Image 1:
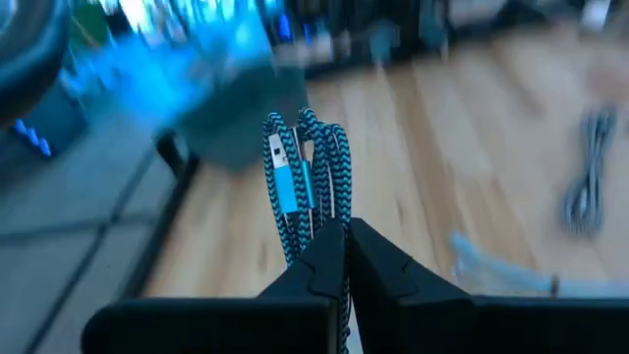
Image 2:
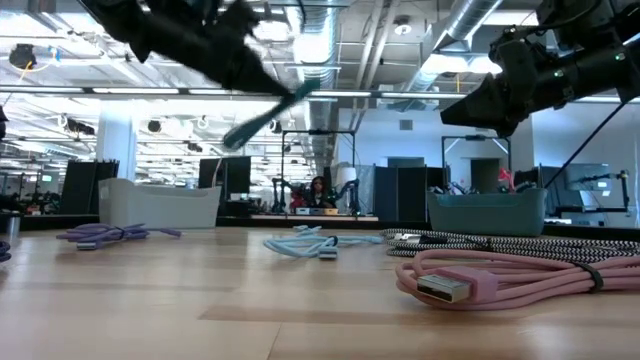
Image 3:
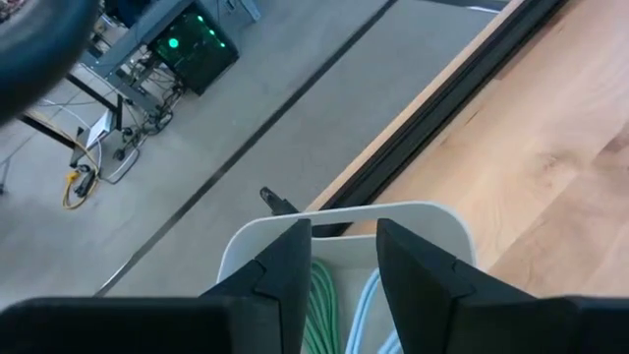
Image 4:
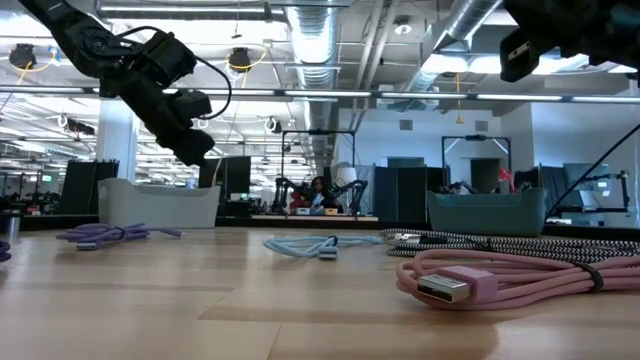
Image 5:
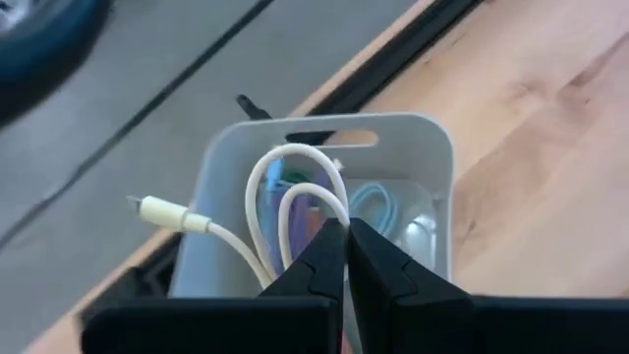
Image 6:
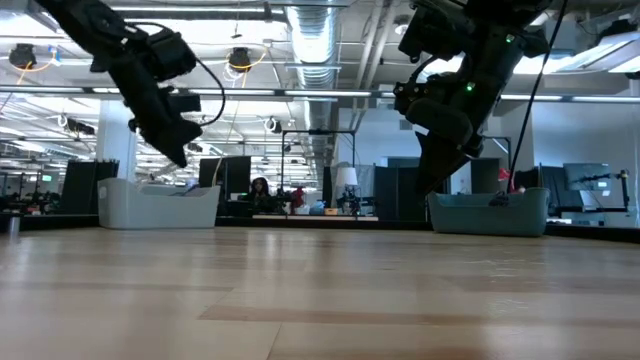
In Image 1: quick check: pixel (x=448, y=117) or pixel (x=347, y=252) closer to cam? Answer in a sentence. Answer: When pixel (x=448, y=117) and pixel (x=347, y=252) are compared by distance to the camera, the closer is pixel (x=347, y=252).
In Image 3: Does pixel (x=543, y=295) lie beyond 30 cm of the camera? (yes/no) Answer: No
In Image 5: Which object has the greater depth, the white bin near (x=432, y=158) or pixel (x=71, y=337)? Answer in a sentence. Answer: Comparing the white bin near (x=432, y=158) with pixel (x=71, y=337), the object at greater depth is pixel (x=71, y=337).
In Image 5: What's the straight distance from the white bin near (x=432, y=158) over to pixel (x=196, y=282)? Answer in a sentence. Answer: The real-world distance between the white bin near (x=432, y=158) and pixel (x=196, y=282) is approximately 15.0 cm.
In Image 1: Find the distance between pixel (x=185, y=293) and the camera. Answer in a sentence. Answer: In camera coordinates, pixel (x=185, y=293) has a depth of 35.4 cm.
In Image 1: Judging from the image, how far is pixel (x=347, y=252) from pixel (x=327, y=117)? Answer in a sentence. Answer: The 3D distance between pixel (x=347, y=252) and pixel (x=327, y=117) comes to 44.3 cm.
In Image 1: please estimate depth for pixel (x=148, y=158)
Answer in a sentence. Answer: From the lens, pixel (x=148, y=158) is about 239.7 cm away.
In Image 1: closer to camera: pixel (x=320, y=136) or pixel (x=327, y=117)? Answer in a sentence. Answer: Of pixel (x=320, y=136) and pixel (x=327, y=117), the lower depth value goes to pixel (x=320, y=136).
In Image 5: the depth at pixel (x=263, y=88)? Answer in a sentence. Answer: In camera coordinates, pixel (x=263, y=88) has a depth of 152.5 cm.
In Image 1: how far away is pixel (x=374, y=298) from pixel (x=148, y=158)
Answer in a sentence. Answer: The 3D distance between pixel (x=148, y=158) and pixel (x=374, y=298) comes to 266.3 cm.
